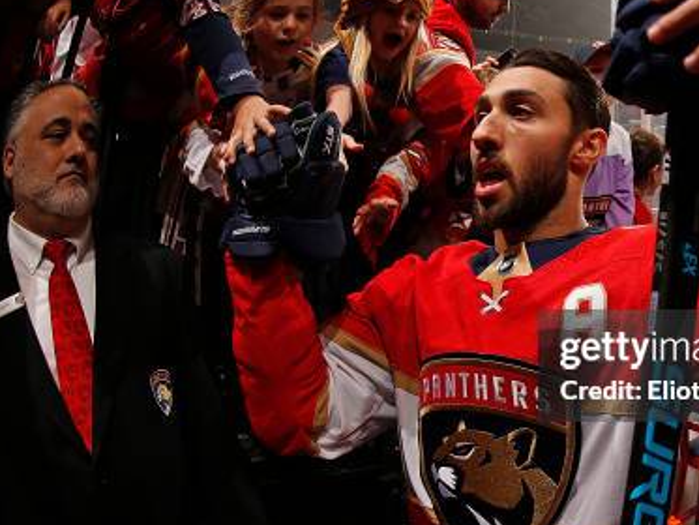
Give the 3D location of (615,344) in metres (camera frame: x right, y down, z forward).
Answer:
(0.45, 0.14, 1.39)

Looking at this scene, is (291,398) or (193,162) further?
(193,162)

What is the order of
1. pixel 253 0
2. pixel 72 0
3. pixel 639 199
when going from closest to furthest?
1. pixel 72 0
2. pixel 253 0
3. pixel 639 199

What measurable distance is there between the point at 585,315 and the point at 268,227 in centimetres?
59

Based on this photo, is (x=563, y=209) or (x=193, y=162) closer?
(x=563, y=209)

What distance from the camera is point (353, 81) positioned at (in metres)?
2.33

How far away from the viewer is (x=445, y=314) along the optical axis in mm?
1577

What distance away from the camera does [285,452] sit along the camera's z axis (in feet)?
5.50

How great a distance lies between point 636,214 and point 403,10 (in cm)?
127

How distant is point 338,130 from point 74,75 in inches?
41.5

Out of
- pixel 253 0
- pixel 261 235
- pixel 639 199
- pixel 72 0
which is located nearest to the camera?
pixel 261 235

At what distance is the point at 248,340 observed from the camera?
62.9 inches

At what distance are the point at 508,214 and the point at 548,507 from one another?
1.78 ft

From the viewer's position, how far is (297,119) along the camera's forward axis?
1572mm

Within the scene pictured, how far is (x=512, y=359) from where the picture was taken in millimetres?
1449

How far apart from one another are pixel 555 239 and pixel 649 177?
2.27 metres

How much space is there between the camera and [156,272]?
1.90 meters

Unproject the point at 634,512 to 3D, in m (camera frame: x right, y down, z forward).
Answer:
(0.36, 0.32, 1.03)

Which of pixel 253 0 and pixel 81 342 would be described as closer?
pixel 81 342

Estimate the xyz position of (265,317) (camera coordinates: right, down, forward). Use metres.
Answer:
(-0.15, 0.10, 1.58)

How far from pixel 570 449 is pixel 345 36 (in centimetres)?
146

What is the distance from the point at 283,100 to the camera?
239 cm

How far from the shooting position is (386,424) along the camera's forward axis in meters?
1.77
